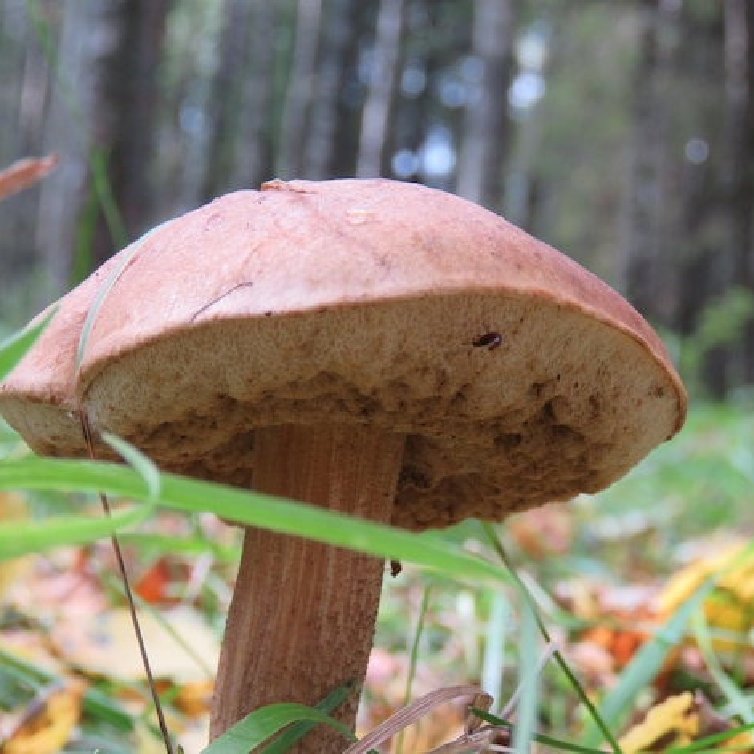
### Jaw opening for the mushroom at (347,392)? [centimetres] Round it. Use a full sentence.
A grasp on the mushroom at (347,392) requires a jaw opening of about 11 cm.

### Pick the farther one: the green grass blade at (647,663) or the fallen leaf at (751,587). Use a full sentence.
Of the green grass blade at (647,663) and the fallen leaf at (751,587), the more remote from the camera is the fallen leaf.

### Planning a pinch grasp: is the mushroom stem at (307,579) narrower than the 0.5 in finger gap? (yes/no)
no

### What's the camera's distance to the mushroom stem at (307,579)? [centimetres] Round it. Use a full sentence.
From the lens, the mushroom stem at (307,579) is about 26 cm away.

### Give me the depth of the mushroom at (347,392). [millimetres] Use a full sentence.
The estimated depth of the mushroom at (347,392) from the camera is 240 mm.

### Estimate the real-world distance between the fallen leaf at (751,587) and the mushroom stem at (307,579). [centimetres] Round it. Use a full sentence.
In the real scene, the fallen leaf at (751,587) and the mushroom stem at (307,579) are separated by 16 cm, point to point.

